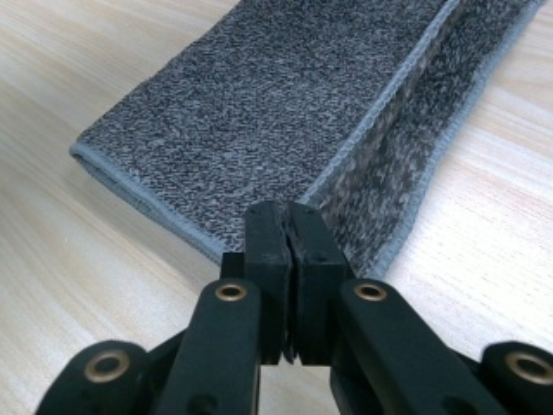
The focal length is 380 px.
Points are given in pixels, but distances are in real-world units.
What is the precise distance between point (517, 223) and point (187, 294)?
0.13m

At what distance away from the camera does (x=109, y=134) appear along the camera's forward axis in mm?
168

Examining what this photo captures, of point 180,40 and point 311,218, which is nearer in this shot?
point 311,218

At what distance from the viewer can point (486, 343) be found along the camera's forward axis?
13.1 centimetres

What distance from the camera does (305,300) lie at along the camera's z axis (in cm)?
7.7

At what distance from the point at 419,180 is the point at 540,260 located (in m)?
0.05

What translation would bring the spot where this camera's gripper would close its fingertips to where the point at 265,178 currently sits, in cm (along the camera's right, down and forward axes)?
(-0.5, -1.8, 4.3)

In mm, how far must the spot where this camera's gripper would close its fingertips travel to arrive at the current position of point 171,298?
57

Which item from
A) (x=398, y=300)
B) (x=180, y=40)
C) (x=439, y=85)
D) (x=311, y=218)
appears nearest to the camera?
(x=398, y=300)

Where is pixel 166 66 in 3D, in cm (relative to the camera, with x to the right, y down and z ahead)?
(-5.8, -7.4, 19.2)

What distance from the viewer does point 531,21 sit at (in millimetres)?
207

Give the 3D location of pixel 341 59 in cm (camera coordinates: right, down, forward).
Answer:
(3.2, -7.4, 19.1)

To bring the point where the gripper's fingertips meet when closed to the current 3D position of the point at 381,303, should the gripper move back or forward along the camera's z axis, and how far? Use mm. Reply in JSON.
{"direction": "back", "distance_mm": 43}

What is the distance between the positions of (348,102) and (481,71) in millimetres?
67

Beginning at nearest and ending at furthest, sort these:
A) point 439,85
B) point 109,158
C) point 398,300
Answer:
point 398,300 < point 109,158 < point 439,85

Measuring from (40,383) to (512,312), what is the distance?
0.553 feet

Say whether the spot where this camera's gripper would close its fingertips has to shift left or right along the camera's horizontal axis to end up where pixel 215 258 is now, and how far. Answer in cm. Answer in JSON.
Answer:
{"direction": "left", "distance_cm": 2.2}

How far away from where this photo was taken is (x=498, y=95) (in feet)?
0.60

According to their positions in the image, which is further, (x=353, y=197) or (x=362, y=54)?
(x=362, y=54)

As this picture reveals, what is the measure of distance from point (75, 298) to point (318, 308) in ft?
0.36

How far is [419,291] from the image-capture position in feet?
0.46

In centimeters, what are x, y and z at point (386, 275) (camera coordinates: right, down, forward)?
(3.8, 2.4, 13.4)

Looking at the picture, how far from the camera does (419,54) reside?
18.6cm

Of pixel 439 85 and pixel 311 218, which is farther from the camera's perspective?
pixel 439 85

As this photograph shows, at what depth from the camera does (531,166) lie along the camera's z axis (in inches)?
6.46

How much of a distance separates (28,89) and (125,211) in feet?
0.35

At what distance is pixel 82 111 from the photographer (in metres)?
0.19
